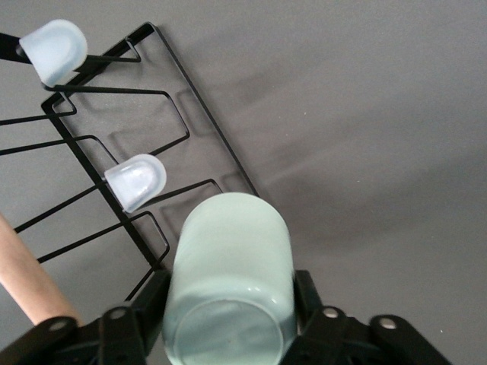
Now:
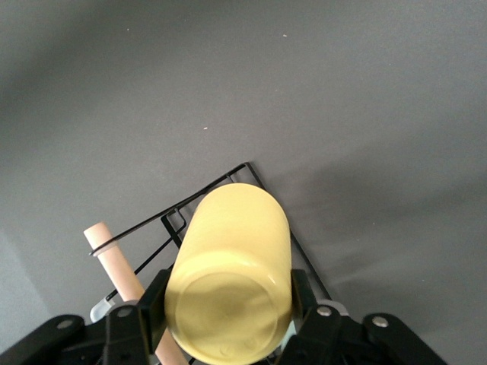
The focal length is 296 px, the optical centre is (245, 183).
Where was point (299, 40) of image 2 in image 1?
out of view
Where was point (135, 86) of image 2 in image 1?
out of view
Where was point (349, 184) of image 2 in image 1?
[284, 53]
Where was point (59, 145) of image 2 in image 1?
out of view
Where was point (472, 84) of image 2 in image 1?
out of view
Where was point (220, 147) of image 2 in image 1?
[120, 5]
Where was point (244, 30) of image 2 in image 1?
out of view
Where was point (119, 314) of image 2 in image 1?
on the gripper
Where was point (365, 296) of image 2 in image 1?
[301, 197]
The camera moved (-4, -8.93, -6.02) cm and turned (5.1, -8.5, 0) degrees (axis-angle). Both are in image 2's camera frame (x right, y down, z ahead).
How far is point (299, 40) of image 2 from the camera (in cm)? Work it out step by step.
Match in image 1: out of view, so can't triangulate
Estimated depth ≈ 30.0 cm
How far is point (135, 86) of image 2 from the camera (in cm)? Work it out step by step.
Match in image 1: out of view, so can't triangulate
Estimated depth ≈ 35.0 cm
